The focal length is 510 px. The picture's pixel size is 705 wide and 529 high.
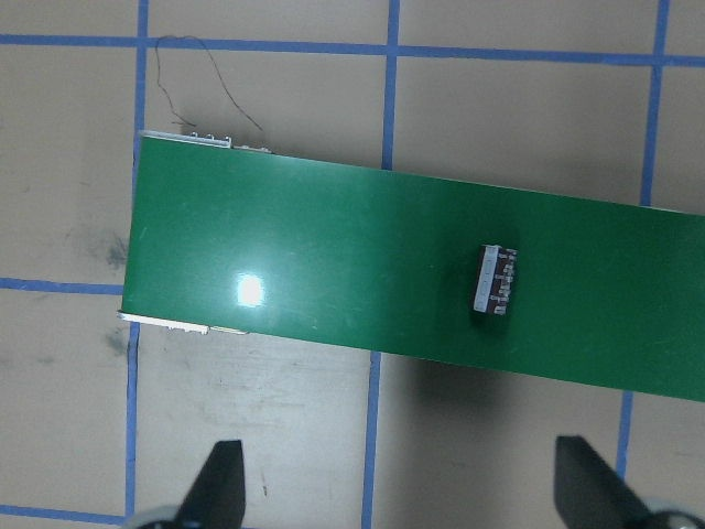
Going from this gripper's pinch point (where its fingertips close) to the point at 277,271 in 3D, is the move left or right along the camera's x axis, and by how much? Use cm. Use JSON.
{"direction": "left", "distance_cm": 7.9}

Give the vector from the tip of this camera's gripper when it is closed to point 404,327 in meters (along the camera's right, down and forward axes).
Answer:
(0.028, -0.005, 0.262)

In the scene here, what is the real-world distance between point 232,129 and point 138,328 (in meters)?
0.22

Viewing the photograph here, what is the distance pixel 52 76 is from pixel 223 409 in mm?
369

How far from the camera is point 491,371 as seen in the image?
1.615 feet

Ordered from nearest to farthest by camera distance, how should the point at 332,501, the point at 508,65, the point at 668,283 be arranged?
the point at 668,283, the point at 508,65, the point at 332,501

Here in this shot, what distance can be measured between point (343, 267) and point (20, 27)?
1.324 feet

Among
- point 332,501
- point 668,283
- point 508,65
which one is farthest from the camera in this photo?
point 332,501

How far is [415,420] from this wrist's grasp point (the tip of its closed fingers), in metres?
0.35

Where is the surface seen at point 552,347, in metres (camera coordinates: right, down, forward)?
(0.161, 0.069, 0.420)

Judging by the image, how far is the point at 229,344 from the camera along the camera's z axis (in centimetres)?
50.4

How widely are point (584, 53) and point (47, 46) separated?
1.689 ft

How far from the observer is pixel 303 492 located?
50.9 centimetres

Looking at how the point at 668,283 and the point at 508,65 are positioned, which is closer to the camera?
the point at 668,283

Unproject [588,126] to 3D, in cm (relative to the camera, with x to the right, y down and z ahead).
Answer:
(21.6, -12.8, 47.5)

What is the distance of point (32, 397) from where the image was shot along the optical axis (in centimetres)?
51.8

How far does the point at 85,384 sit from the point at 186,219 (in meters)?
0.23

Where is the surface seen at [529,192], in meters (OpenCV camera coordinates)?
(0.141, -0.059, 0.419)

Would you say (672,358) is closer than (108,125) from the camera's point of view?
Yes

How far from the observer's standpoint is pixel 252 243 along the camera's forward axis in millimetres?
425

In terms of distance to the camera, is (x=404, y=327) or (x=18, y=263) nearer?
(x=404, y=327)

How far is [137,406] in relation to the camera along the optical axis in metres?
0.51

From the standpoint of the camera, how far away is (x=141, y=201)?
1.395 ft

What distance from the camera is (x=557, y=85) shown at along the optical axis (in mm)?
474

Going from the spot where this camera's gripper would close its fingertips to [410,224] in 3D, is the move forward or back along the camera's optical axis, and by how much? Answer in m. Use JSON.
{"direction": "forward", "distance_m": 0.262}

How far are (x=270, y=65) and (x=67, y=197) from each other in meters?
0.24

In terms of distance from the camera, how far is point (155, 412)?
512 millimetres
